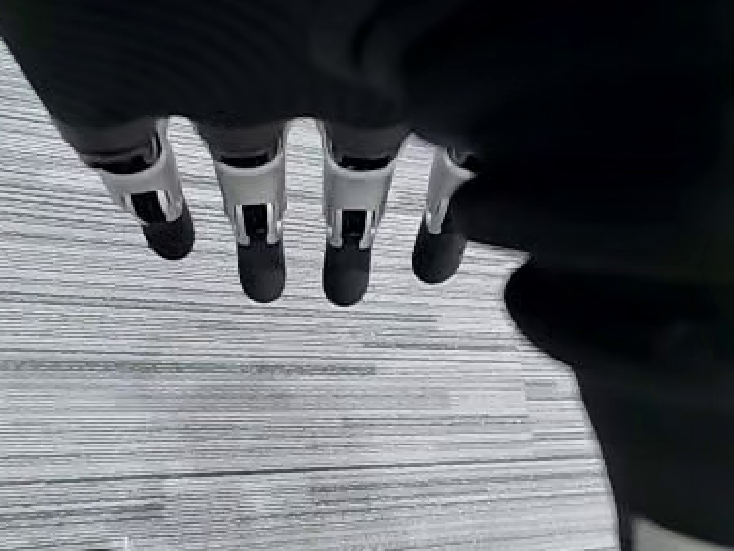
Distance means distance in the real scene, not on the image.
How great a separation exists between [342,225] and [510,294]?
0.285 ft

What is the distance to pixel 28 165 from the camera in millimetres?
600

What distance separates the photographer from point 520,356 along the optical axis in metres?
0.728

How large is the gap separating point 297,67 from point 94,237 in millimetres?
579

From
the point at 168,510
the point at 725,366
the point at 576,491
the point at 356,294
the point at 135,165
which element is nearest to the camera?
the point at 725,366

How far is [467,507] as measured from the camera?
0.645m

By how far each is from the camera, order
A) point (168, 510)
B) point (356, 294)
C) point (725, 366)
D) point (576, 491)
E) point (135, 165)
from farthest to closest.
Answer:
point (576, 491) → point (168, 510) → point (356, 294) → point (135, 165) → point (725, 366)

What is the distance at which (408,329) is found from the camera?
672mm

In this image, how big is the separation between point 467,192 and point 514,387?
670 millimetres

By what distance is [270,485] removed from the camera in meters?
0.565

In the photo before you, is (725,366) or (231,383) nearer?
(725,366)

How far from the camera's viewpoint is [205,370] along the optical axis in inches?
22.56

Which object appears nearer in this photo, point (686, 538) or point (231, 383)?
point (686, 538)

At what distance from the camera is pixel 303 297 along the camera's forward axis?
0.633 metres

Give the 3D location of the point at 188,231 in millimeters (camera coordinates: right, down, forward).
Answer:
(-50, -12, 170)

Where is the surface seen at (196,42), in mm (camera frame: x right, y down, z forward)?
(-19, -26, 72)

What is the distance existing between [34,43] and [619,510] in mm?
97

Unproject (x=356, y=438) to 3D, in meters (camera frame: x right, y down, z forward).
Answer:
(-0.011, 0.169, 0.615)

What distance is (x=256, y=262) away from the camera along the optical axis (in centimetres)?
18.6

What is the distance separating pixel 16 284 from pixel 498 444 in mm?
527

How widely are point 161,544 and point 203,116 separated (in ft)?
1.733

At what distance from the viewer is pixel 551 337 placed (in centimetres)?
7.6

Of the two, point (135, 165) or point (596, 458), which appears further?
point (596, 458)
